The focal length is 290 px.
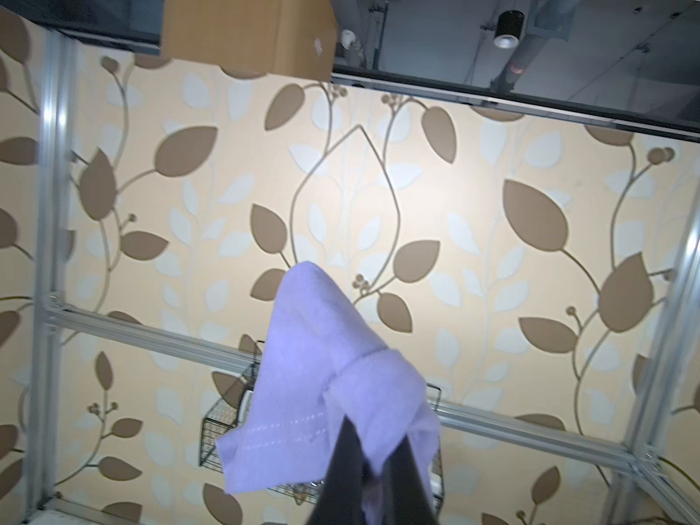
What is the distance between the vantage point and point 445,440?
0.569 meters

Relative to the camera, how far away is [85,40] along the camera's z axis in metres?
0.586

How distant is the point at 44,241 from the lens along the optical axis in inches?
25.13

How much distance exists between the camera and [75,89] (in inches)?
23.72

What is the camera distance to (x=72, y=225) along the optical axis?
0.650 meters

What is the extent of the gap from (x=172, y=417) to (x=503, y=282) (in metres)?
0.727

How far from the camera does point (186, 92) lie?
0.564 meters

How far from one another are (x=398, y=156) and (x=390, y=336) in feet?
1.017

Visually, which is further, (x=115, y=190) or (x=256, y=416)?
(x=115, y=190)

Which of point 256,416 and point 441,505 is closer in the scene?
point 256,416

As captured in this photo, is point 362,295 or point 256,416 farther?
point 362,295

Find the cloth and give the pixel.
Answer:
(321, 346)

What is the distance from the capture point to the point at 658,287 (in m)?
0.463

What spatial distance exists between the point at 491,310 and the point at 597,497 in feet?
1.300

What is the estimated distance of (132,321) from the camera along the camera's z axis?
0.656 m

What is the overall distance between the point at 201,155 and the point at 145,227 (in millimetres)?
184

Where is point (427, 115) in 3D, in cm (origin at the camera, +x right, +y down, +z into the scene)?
(13.5, -23.7, 49.3)

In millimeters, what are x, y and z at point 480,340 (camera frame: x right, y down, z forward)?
(242, 133, 530)
